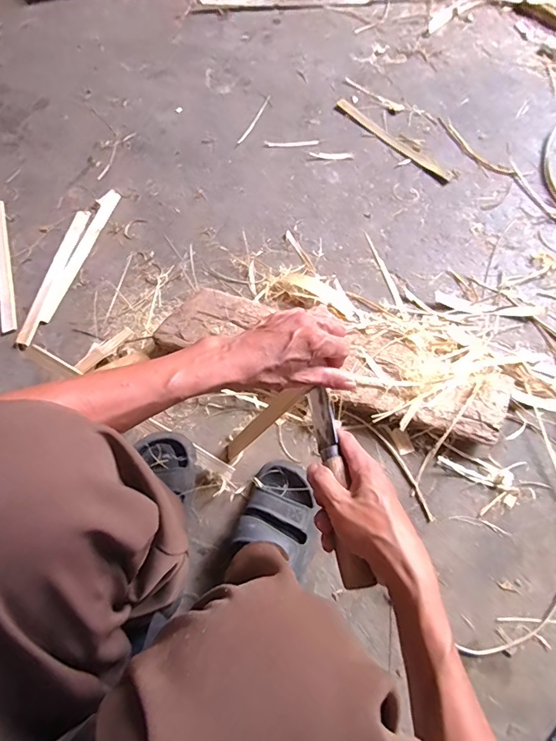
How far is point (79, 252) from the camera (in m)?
0.817
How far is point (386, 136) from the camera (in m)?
0.891
